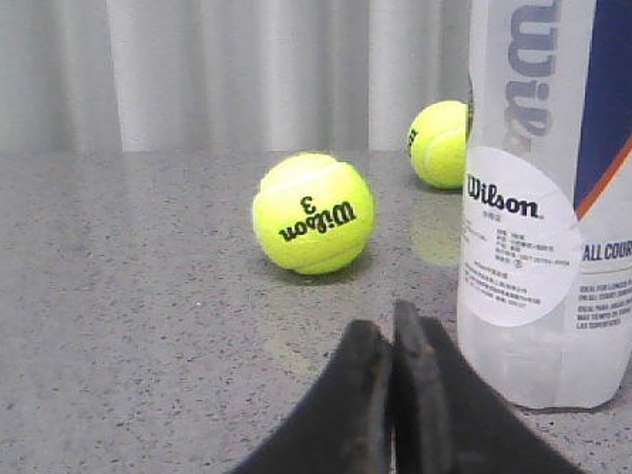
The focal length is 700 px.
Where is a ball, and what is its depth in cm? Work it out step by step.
Pixel: (313, 208)
Endpoints: (252, 213), (373, 213)
Size in the image = 373 - 252 = 121 px
Physical size ≈ 6.6 cm
Depth = focal length · physical size / size in the image = 700 · 6.6 / 121 = 38.2 cm
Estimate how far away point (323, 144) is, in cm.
68.9
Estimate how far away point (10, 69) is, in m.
0.62
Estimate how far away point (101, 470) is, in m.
0.24
